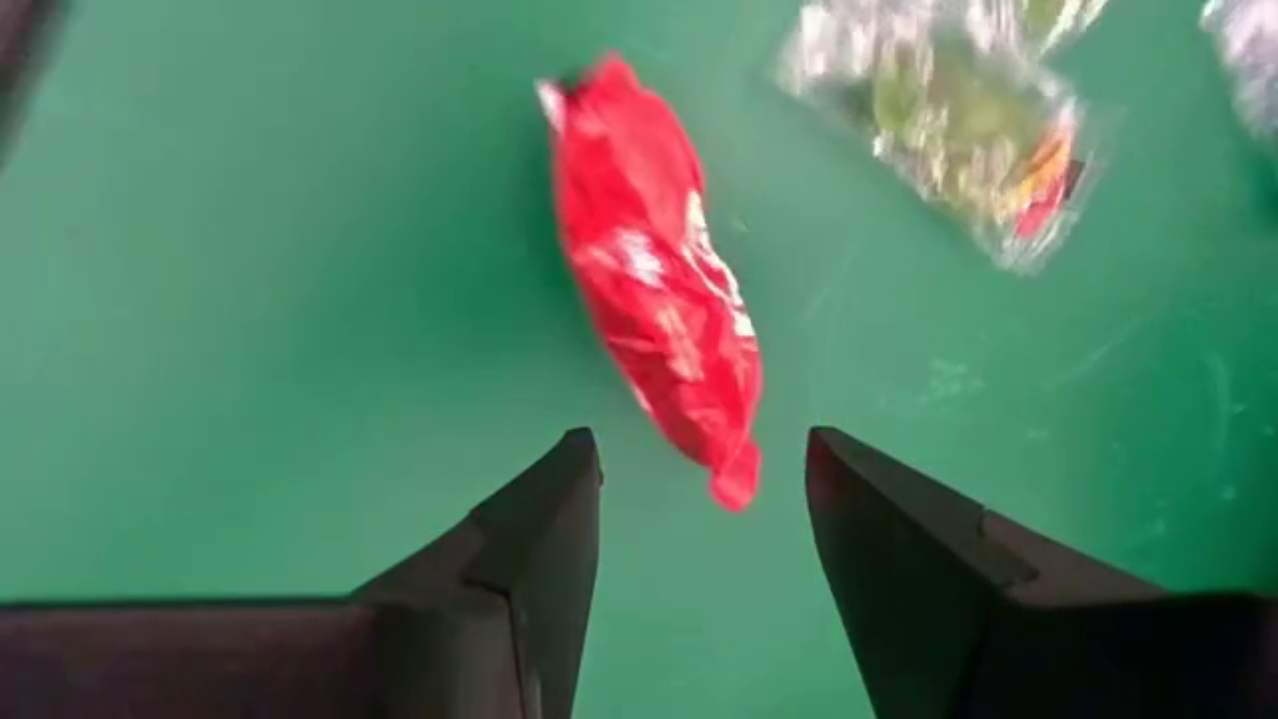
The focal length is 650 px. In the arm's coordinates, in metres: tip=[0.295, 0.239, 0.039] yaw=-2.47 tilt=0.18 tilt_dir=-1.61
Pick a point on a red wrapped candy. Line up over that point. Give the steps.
Red wrapped candy: at (649, 270)
Where the gripper would land: (685, 443)
Gap right in the picture ~ -0.007 m
Gap up in the picture ~ 0.031 m
Picture right, in the arm's axes = (cos(yaw), sin(yaw)) = (cos(-2.47), sin(-2.47)) = (-0.783, -0.622)
Picture up, in the arm's axes = (-sin(yaw), cos(yaw)) = (0.622, -0.783)
Move = gap right * picture right + gap up * picture up = -0.007 * (-0.783, -0.622) + 0.031 * (0.622, -0.783) = (0.025, -0.020) m
New position = tip + move = (0.295, 0.239) + (0.025, -0.020) = (0.320, 0.219) m
Length of the move = sqrt(0.025**2 + (-0.020)**2) = 0.032 m
Lined up before moving (within 0.02 m)? 0.032 >= 0.02, so no
